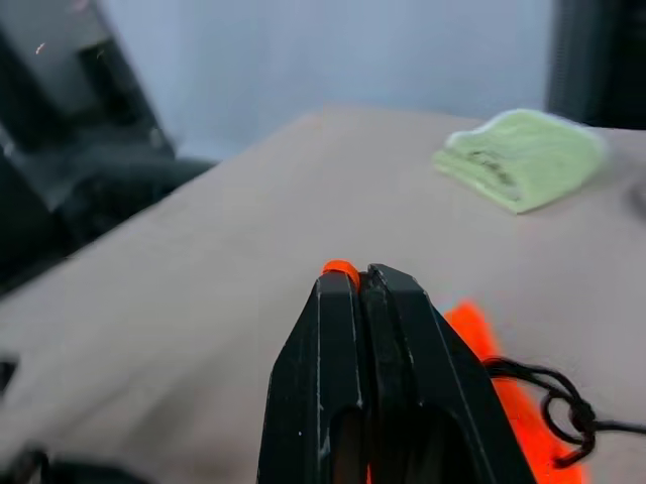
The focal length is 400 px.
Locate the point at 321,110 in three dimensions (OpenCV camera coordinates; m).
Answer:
(0.004, -0.266, 0.788)

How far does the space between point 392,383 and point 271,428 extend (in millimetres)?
19

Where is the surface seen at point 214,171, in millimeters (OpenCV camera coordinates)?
(-190, -131, 718)

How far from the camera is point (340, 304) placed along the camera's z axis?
75mm

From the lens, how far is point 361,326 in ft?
0.23

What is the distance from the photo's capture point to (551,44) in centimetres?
64.5

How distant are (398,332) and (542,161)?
0.42 m

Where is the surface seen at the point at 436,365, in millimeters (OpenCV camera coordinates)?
(18, 19, 62)

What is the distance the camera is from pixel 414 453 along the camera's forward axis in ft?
0.20

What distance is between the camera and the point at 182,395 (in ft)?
1.12

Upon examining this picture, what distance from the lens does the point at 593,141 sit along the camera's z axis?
0.41m

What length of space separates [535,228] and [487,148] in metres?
0.11

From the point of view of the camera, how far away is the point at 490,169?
436mm

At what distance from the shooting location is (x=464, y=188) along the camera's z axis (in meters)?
0.47

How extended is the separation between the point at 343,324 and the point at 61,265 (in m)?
0.63

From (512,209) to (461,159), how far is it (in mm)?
91

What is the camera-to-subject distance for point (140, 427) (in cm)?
32.7

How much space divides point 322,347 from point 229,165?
2.287 feet
